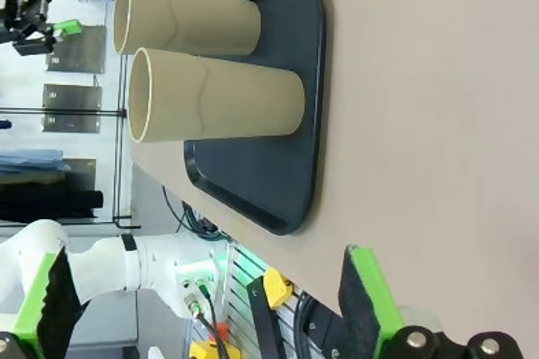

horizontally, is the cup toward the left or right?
left
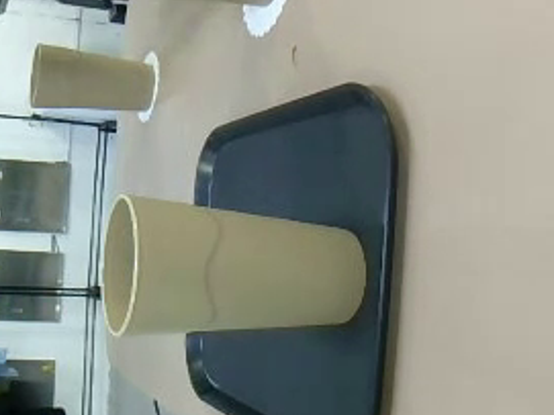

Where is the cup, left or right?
left
